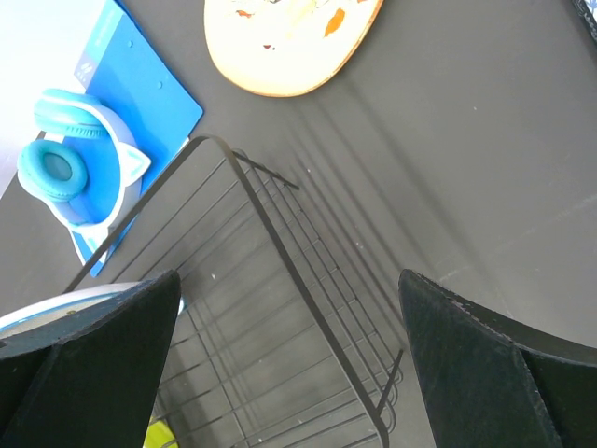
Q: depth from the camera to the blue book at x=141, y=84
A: 46.2 centimeters.
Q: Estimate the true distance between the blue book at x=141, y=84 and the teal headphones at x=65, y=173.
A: 17.7 centimeters.
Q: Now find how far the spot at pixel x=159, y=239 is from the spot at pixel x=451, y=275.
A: 34.5 centimeters.
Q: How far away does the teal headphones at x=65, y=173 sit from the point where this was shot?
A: 51.6 centimeters.
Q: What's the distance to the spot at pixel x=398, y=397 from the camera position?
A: 31.0 centimeters.
